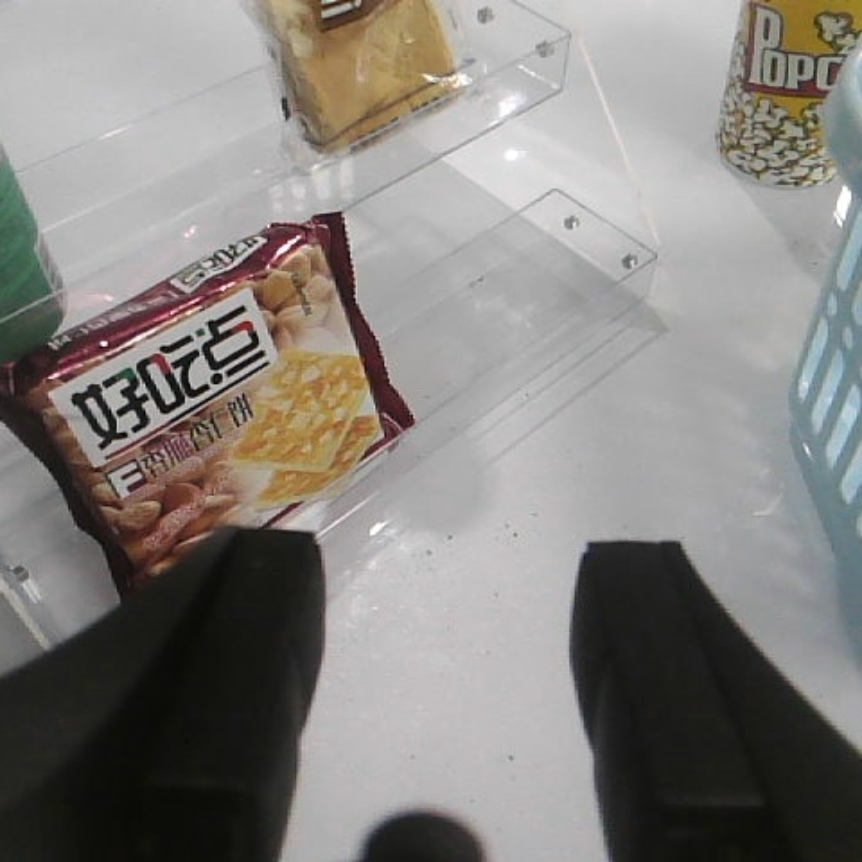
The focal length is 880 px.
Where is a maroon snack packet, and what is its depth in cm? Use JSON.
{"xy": [228, 399], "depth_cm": 34.1}
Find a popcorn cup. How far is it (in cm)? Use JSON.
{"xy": [794, 43], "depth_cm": 48.9}
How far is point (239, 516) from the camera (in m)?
0.366
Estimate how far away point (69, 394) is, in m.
0.301
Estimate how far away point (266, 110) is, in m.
0.609
